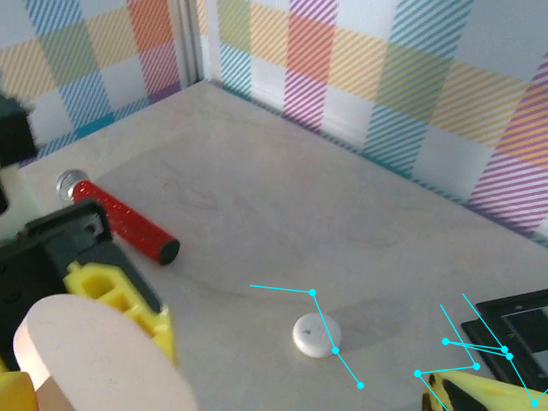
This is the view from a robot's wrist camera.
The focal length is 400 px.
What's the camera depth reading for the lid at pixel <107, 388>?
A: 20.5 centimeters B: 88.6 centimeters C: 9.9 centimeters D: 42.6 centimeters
C
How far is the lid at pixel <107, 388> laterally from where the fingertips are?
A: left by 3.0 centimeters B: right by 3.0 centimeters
A
